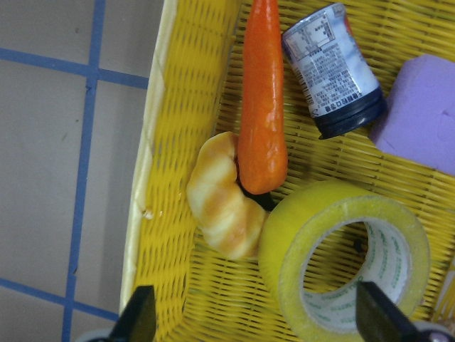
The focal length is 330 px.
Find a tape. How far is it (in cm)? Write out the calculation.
Position in the image: (318, 209)
Edges: (273, 295), (416, 218)
Apparent size = sqrt((416 - 273)^2 + (295 - 218)^2) = 162 px
True size: about 10.5 cm
Depth = focal length * true size / apparent size = 330 * 10.5 / 162 = 21.4 cm
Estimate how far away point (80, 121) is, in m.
0.304
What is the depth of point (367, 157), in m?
0.258
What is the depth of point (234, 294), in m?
0.301
